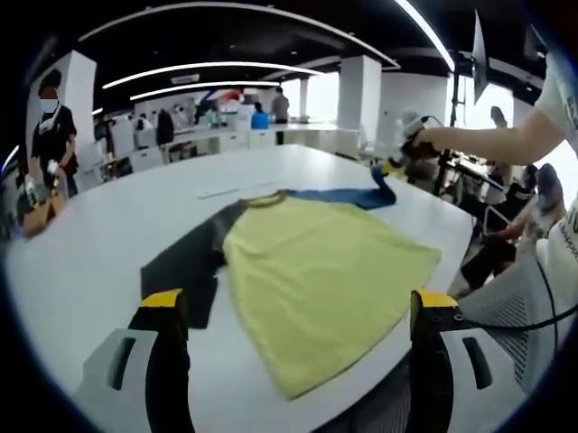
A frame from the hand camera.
<question>what is distance of the spot at pixel [277, 265] to the camera
Measure in m. Roughly is fine.</question>
<answer>0.29 m</answer>
<question>For the spot at pixel [283, 110] and the spot at pixel [191, 198], how much farther from the camera is the first? Measure in m. Roughly is fine.</question>
<answer>3.84 m</answer>
<question>Please estimate how far the spot at pixel [217, 285] lies from the spot at pixel [191, 198]. Measure in m. Roughly is fine.</question>
<answer>0.35 m</answer>
